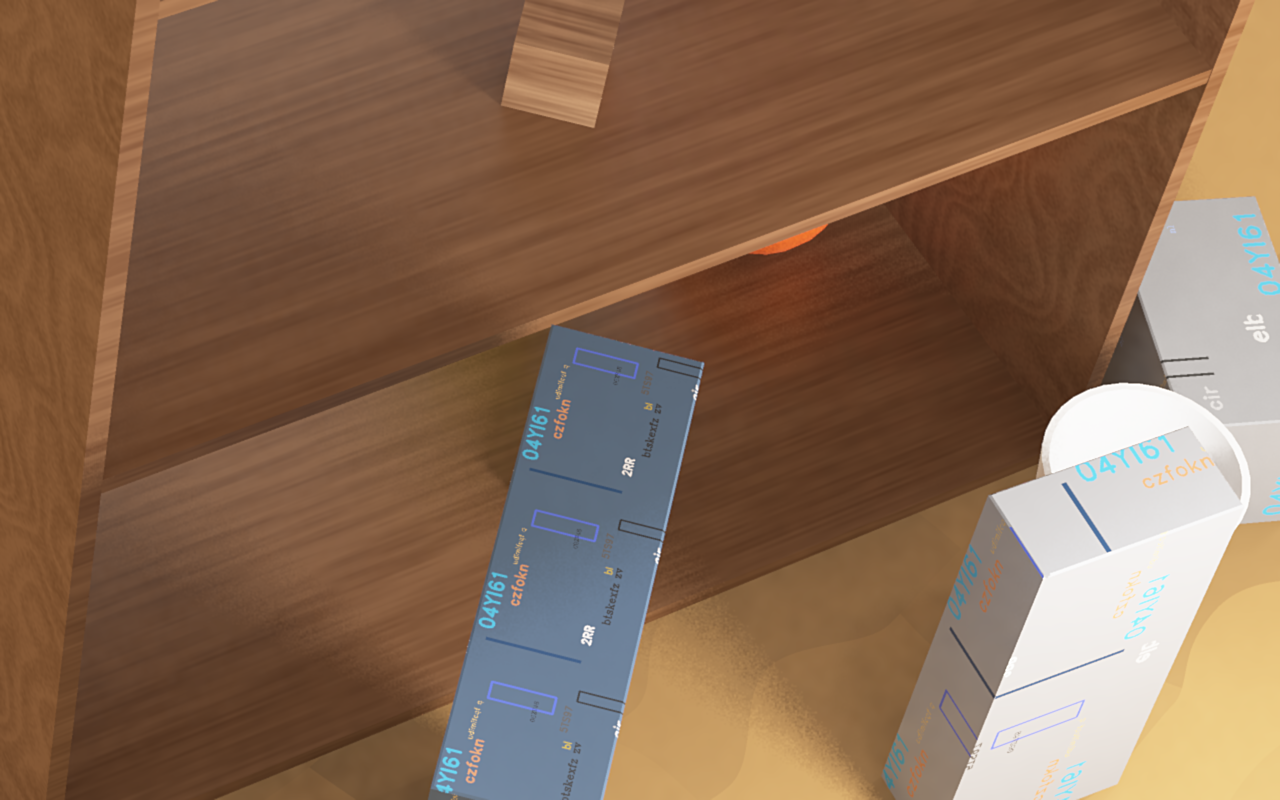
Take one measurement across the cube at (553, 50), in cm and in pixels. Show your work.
True span ≈ 3.4 cm
Opposite edges: (515, 41), (608, 63)
Span in pixels = √((608 - 515)² + (63 - 41)²) = 96 px
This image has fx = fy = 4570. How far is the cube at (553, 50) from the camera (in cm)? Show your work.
Depth = focal length · true span / span in pixels = 4570 · 3.4 / 96 = 161.9 cm
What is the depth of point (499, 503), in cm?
185.5
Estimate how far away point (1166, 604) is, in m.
1.715
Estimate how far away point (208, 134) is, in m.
1.632
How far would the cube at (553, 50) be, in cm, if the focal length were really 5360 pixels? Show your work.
Depth = focal length · true span / span in pixels = 5360 · 3.4 / 96 = 189.8 cm
